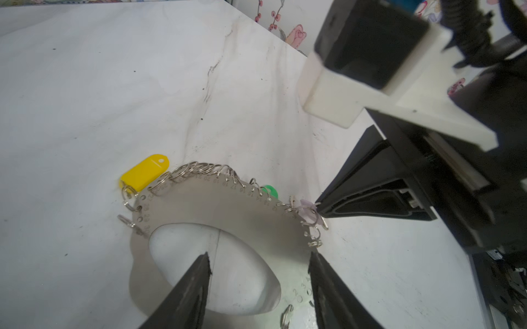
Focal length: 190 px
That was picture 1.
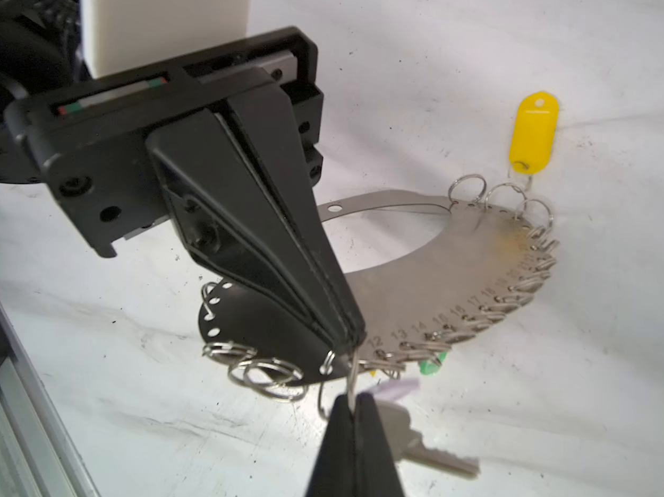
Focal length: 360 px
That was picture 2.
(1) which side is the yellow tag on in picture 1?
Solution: left
